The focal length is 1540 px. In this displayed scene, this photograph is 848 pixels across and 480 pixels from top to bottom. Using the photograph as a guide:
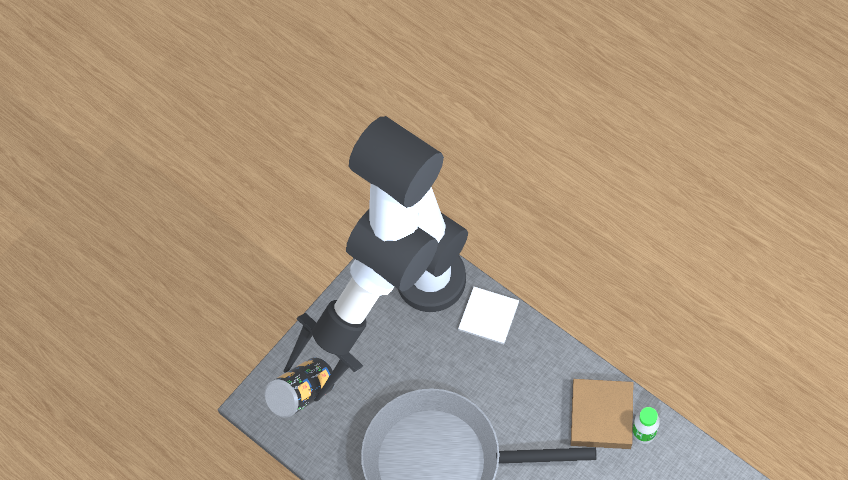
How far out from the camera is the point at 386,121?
232.1cm

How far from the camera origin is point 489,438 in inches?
106.19

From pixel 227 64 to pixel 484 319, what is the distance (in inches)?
60.31

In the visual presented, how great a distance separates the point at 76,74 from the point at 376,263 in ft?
6.429

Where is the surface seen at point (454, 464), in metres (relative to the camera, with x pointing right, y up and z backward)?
(0.054, -0.394, -2.707)

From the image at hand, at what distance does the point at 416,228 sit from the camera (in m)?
2.385

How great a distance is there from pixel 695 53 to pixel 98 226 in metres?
1.601

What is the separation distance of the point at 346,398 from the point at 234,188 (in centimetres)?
126.7

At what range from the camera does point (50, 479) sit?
11.878 feet

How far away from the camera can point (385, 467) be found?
8.892 ft

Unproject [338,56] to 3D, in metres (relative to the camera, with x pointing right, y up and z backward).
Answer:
(-0.226, 0.484, -4.067)

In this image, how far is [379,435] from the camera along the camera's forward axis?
8.928 ft

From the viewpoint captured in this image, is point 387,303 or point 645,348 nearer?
point 387,303

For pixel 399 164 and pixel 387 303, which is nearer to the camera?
pixel 399 164

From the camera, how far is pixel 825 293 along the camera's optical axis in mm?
3730

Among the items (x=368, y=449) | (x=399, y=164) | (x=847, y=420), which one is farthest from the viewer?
(x=847, y=420)

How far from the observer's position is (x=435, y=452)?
271.8cm
